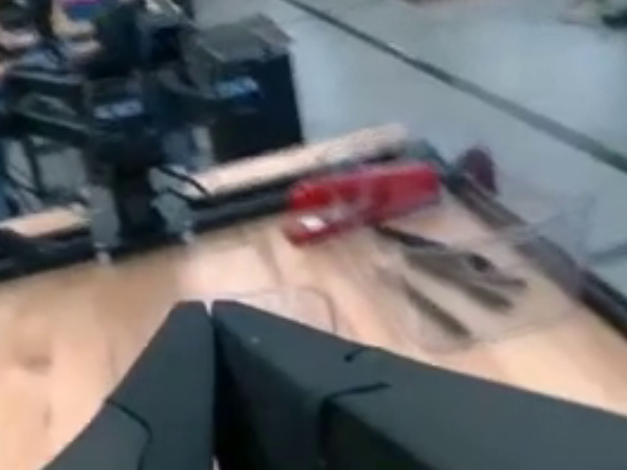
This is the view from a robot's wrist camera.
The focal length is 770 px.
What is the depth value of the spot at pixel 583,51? 3.94 metres.
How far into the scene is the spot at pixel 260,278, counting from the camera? 0.85 metres.
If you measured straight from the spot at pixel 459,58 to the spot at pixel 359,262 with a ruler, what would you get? 3.45 metres.
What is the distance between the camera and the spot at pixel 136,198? 0.93 metres.
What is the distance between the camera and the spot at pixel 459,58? 4.10 metres.
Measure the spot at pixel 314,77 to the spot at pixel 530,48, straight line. 1.07 metres.
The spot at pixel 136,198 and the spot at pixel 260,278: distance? 0.20 metres.
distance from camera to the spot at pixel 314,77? 4.26 metres.
